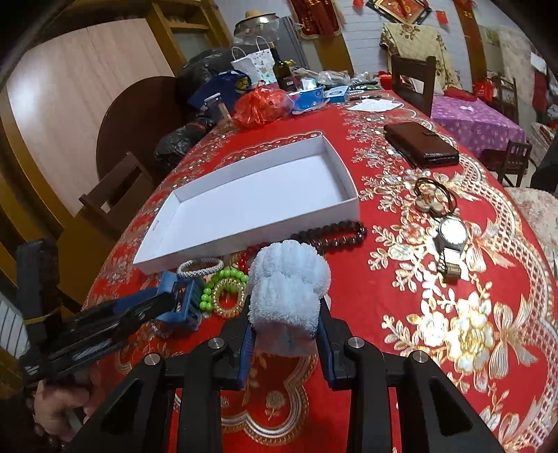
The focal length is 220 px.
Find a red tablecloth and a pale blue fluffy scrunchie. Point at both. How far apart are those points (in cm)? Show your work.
Red tablecloth: at (436, 314), depth: about 13.8 cm
Pale blue fluffy scrunchie: at (288, 289), depth: about 9.7 cm
Gap in the image plane: about 13.0 cm
Depth gap = 13.8 - 9.7 = 4.1 cm
Distance = sqrt(gap in the image plane^2 + depth gap^2) = sqrt(13.0^2 + 4.1^2) = 13.6 cm
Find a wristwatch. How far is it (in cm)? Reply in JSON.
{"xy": [452, 239], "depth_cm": 16.0}
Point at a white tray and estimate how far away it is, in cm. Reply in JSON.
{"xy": [251, 240], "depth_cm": 24.9}
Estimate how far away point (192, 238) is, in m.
0.32
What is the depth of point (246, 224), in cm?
29.6
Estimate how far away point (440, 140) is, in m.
0.26
